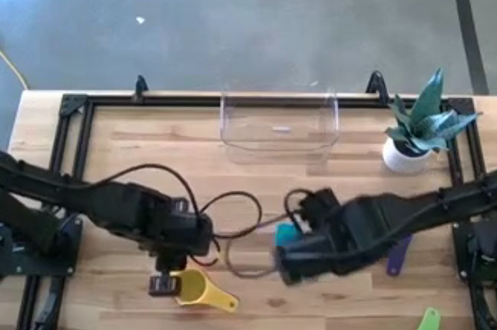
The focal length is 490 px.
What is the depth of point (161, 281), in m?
0.837
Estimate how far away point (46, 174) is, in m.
0.680
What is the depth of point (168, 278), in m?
0.837
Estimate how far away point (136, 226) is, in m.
0.706
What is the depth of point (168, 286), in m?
0.831
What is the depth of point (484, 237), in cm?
90.1
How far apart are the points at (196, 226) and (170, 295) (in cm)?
16.6
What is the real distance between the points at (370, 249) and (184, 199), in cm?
41.7
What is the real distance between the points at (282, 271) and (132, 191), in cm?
25.3
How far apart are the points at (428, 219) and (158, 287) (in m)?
0.469
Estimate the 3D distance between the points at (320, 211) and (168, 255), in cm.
28.8
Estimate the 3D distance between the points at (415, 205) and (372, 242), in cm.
7.9
